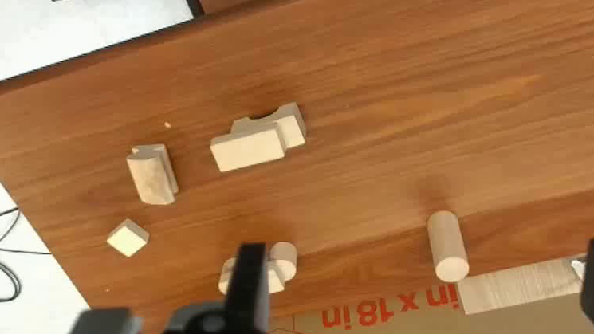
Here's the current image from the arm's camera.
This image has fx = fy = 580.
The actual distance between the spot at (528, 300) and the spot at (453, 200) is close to 144 millimetres.
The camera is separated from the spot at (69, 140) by 575 millimetres.
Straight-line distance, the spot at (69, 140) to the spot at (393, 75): 312 millimetres.
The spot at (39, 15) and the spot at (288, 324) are 1011 millimetres apart.
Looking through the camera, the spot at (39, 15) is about 1353 millimetres away.
